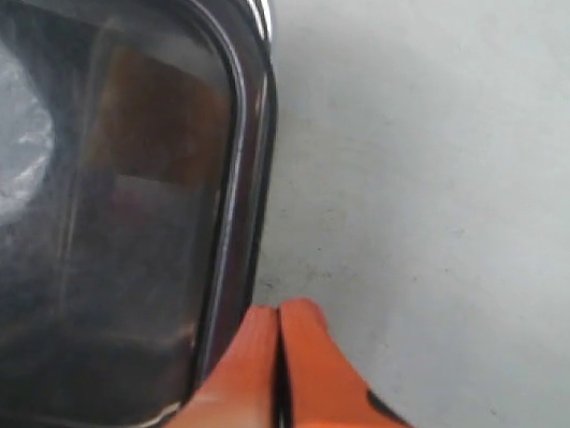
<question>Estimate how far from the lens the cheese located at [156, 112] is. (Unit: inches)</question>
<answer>about 7.4 in</answer>
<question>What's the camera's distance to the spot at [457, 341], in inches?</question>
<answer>about 7.5 in</answer>
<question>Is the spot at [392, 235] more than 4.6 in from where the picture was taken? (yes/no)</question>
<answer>yes</answer>
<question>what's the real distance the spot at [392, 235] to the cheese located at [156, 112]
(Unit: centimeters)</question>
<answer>about 9.6 cm</answer>
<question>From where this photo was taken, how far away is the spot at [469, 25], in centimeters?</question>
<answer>about 18.8 cm</answer>
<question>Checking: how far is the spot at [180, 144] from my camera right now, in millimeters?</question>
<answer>about 190 mm</answer>
